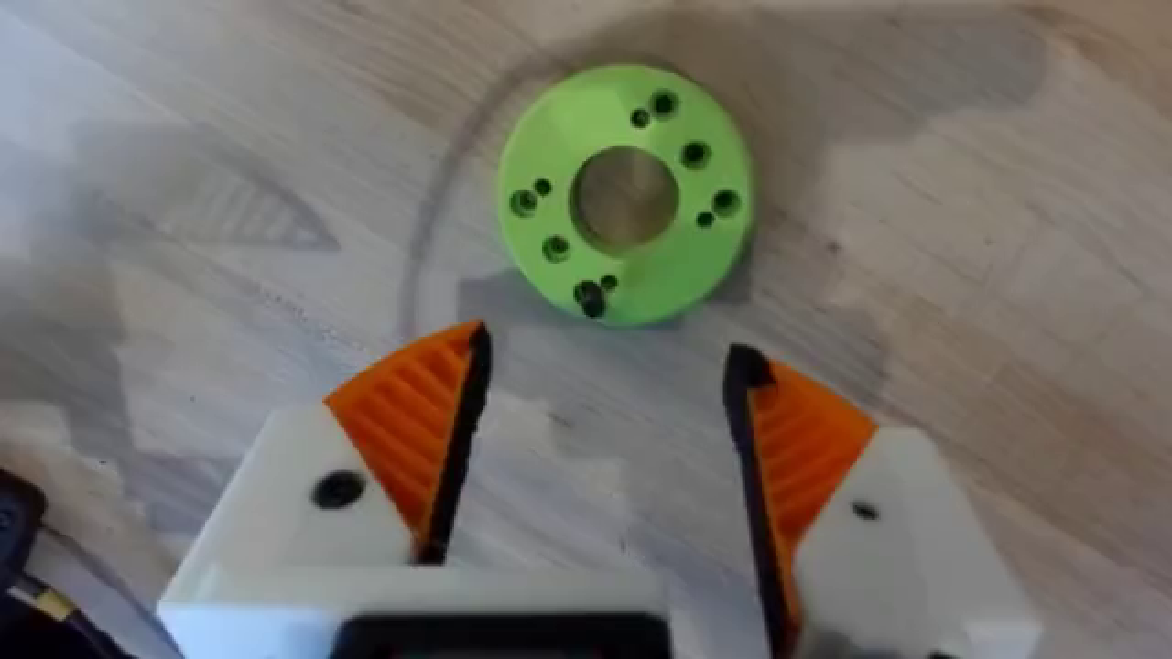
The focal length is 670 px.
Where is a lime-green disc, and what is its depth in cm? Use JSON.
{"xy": [632, 107], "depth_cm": 21.7}
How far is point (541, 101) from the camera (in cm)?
21.9
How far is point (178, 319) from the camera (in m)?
0.275
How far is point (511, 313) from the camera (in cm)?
26.3
